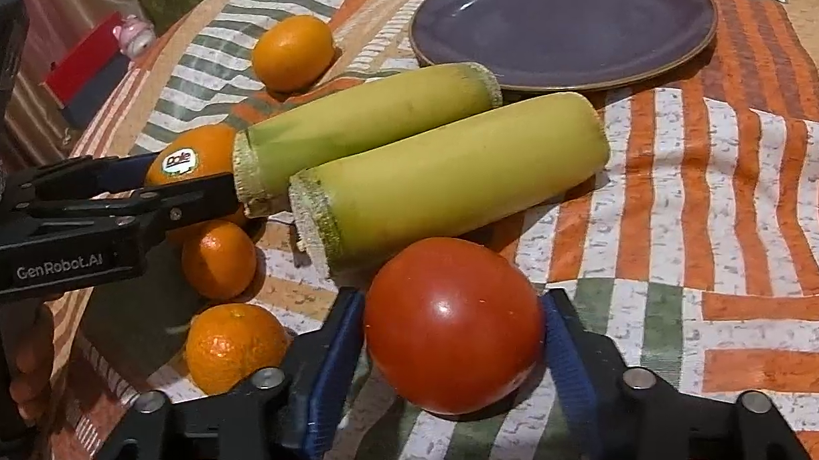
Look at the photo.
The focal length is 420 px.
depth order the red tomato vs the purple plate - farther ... the purple plate
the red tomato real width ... 4.5 cm
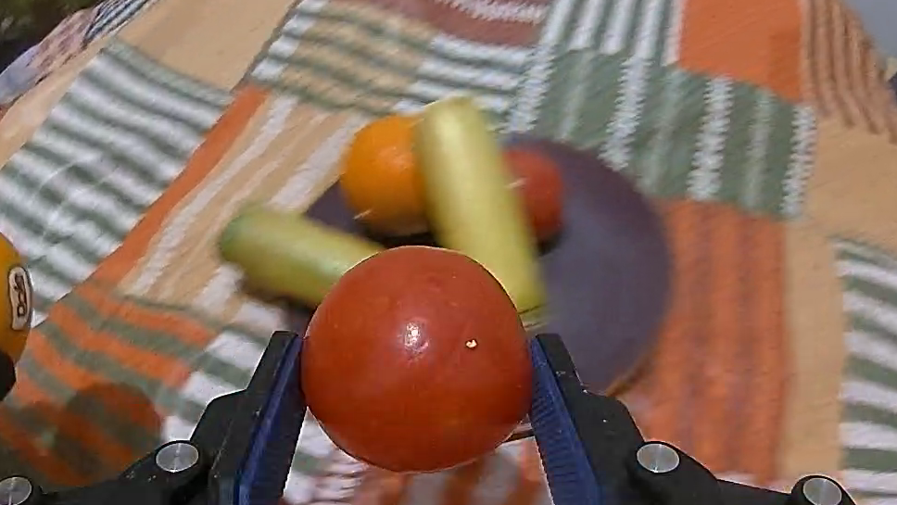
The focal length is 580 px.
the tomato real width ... 4.5 cm
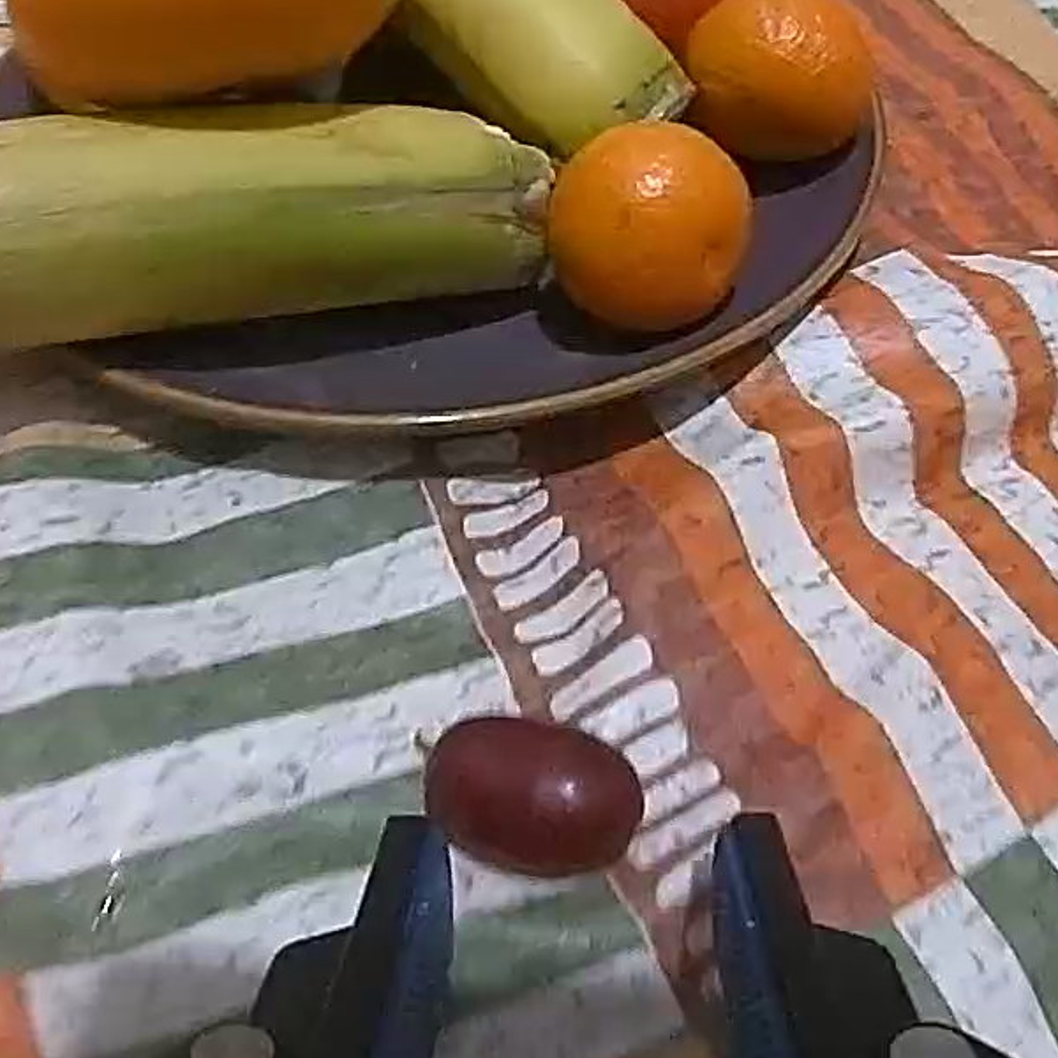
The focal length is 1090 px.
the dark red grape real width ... 2.8 cm
